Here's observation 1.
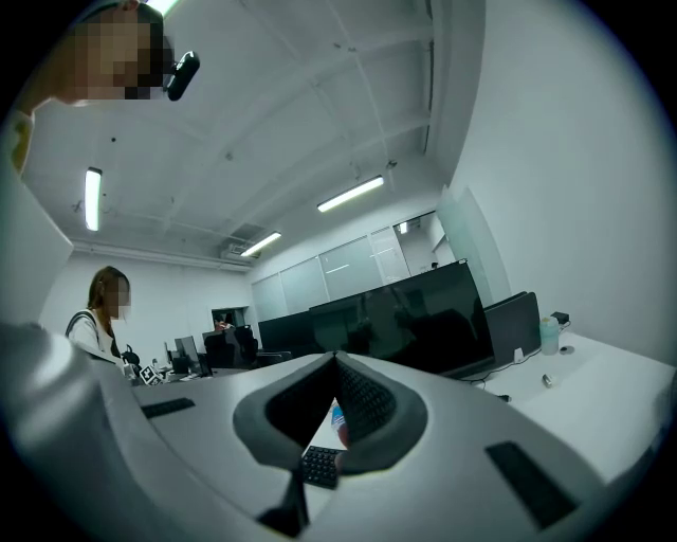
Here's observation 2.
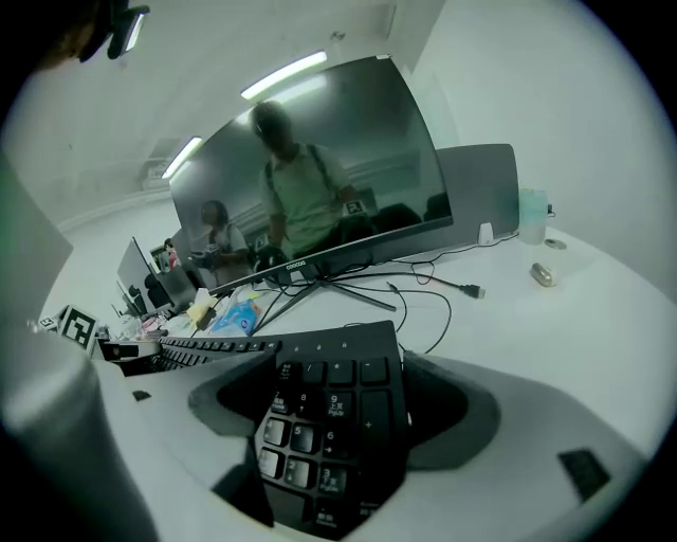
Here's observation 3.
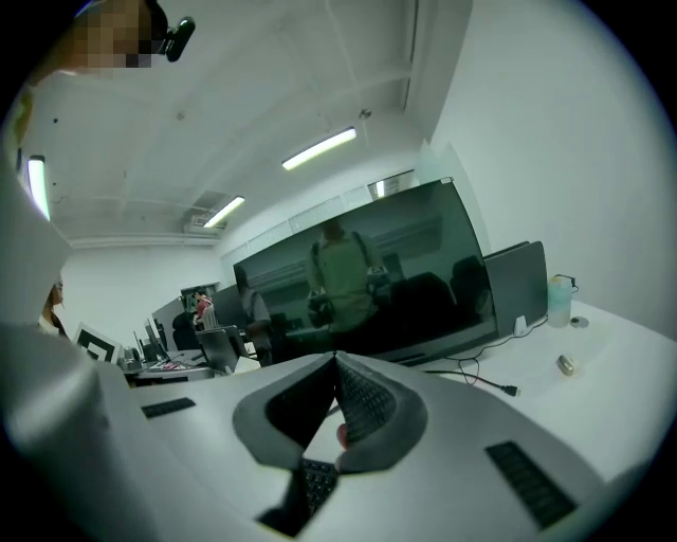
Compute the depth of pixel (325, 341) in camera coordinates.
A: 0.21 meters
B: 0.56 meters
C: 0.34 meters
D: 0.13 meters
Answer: C
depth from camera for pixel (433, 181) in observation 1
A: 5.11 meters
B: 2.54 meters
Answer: B
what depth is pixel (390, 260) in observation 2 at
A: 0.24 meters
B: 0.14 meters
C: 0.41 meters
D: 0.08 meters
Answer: C
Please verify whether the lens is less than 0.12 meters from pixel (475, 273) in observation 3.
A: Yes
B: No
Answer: B
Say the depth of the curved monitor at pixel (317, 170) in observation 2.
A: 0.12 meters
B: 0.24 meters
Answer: B
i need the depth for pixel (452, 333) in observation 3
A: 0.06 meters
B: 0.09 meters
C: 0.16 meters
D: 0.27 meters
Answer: D
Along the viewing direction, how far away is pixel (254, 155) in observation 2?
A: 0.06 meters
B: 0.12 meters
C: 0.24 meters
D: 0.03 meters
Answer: C
